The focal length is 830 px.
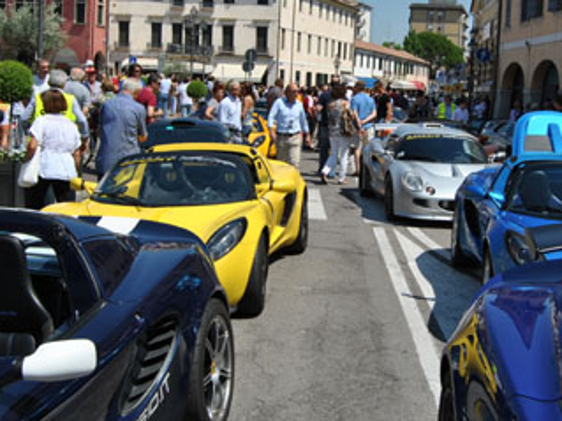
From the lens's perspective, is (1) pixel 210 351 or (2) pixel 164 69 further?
(2) pixel 164 69

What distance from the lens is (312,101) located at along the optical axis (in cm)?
2528

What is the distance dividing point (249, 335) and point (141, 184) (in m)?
1.82

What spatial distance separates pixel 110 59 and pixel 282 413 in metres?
69.3

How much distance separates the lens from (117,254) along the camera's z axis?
374cm

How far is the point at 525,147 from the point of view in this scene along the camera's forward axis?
9.32m

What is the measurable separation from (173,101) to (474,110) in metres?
18.9

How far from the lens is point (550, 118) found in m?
9.43

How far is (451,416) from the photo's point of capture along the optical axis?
3162mm

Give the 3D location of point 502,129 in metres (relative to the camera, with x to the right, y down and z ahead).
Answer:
(5.75, -2.09, 21.06)

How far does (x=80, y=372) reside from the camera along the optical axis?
2557 millimetres

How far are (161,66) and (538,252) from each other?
61.6 metres

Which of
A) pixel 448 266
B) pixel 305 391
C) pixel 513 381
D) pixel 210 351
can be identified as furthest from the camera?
pixel 448 266

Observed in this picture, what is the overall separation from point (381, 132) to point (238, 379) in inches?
505

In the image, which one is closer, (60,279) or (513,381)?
(513,381)

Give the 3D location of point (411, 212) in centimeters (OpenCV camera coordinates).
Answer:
(177, 2, 1114)

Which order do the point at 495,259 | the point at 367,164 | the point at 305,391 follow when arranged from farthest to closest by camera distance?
the point at 367,164 → the point at 495,259 → the point at 305,391

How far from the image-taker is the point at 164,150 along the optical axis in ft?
24.6

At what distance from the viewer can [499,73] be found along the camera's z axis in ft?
110

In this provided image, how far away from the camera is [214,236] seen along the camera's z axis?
5931mm

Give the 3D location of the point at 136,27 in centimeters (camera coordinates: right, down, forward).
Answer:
(-1215, -1547, 6996)

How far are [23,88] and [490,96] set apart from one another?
69.2ft

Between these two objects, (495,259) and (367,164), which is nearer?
(495,259)
